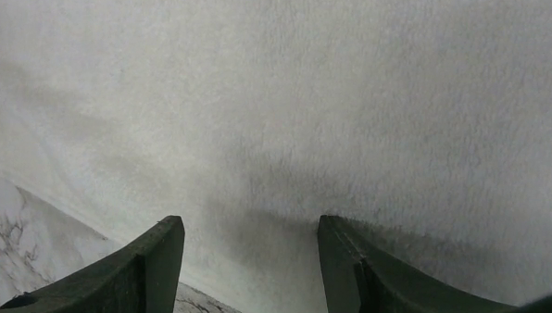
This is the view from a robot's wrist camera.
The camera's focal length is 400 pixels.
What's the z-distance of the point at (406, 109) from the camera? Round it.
13 cm
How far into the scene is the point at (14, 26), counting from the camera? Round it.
27 cm
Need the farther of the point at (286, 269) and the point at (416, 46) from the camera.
the point at (286, 269)
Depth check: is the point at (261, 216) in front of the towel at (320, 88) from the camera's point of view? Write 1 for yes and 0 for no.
0
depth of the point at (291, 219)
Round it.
16 cm
